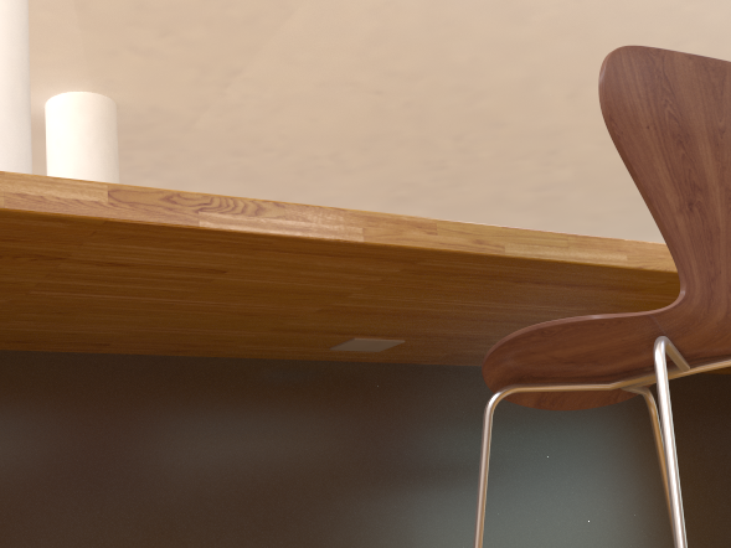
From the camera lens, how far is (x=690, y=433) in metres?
2.80

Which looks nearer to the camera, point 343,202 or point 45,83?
point 45,83

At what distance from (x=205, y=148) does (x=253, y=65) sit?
44.1 inches

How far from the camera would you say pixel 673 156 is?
129 cm

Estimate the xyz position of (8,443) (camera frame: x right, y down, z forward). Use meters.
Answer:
(-0.63, 0.30, 1.87)

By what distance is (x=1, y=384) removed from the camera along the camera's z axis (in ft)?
6.21

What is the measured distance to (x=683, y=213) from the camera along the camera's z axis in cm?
129

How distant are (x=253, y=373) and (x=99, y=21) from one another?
13.2 ft

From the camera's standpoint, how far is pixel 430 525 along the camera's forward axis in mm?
2306

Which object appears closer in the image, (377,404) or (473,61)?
(377,404)

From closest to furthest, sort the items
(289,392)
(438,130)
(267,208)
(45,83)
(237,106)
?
1. (267,208)
2. (289,392)
3. (45,83)
4. (237,106)
5. (438,130)

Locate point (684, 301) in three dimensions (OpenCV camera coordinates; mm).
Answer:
(357, 32, 1279)

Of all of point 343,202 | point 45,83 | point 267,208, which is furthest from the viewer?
point 343,202

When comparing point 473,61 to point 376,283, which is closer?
point 376,283

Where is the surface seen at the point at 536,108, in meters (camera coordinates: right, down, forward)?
(1.10, -1.07, 7.33)

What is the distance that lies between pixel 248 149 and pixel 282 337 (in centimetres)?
558

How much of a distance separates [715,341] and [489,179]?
7.10 metres

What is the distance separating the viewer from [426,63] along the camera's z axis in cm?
663

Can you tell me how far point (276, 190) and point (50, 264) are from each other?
6.77 metres

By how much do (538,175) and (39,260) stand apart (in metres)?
7.21

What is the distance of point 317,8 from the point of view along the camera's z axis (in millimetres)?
5933

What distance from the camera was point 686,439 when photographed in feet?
9.14

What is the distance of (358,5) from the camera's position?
5952mm
